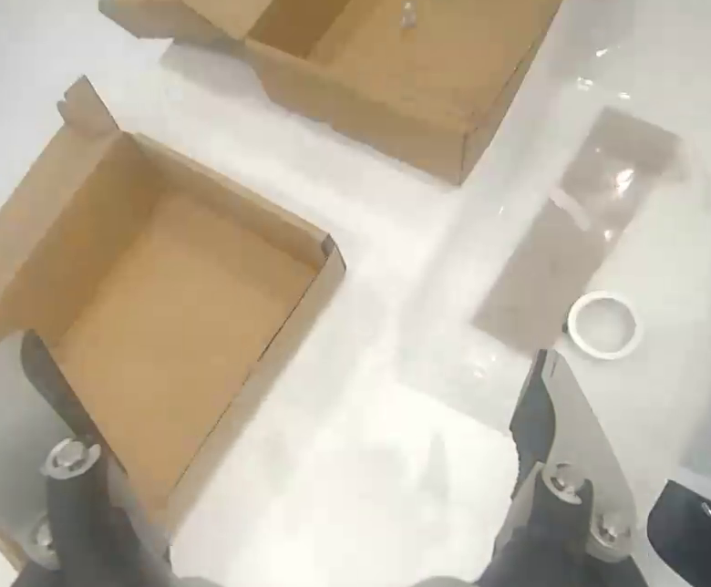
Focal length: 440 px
From the viewpoint of this photo, the point at (518, 152) is 37.9 cm away.
Between the point at (348, 446) and the point at (185, 191), the distance is 28.0 cm.
The z-distance from the camera to the point at (102, 293) is 40.3 cm.
